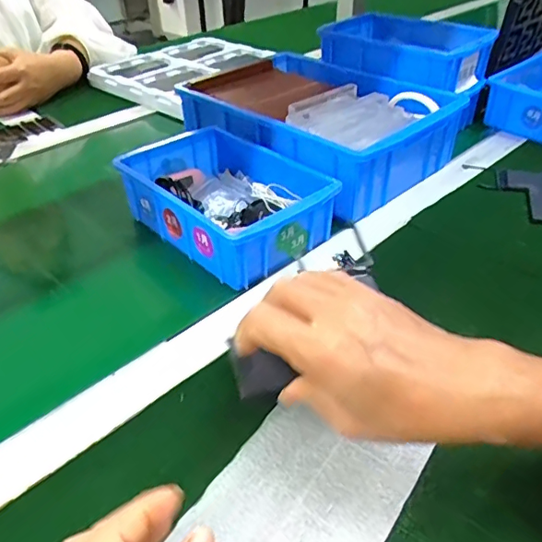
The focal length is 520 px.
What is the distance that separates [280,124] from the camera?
52.5cm

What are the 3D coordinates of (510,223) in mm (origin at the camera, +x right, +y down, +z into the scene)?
(245, -49, 528)

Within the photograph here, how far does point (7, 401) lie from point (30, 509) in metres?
0.166

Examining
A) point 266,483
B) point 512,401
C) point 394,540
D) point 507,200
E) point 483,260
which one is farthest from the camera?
point 507,200

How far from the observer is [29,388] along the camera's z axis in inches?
17.64

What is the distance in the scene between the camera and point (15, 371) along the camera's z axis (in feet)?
1.473

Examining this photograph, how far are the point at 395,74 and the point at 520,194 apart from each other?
0.683 ft

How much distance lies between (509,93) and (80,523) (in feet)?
2.281

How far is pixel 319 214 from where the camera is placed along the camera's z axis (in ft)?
1.552

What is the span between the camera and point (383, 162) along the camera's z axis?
1.698 ft

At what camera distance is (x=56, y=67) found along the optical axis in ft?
2.684

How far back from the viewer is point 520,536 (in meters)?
0.283

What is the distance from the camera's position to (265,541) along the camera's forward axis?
28.0 centimetres

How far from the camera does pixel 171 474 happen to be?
12.38 inches

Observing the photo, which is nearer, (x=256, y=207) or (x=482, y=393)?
(x=482, y=393)

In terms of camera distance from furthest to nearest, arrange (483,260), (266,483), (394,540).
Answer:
1. (483,260)
2. (266,483)
3. (394,540)

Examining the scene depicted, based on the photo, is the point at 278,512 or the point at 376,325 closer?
the point at 376,325

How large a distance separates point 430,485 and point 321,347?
0.128m

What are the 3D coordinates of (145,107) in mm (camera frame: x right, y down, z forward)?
(-195, -254, 801)

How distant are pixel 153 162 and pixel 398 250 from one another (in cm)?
26.8

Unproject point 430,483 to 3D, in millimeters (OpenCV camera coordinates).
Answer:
(94, 126, 306)

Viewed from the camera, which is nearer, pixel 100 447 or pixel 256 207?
pixel 100 447

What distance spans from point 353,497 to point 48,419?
20.8 cm
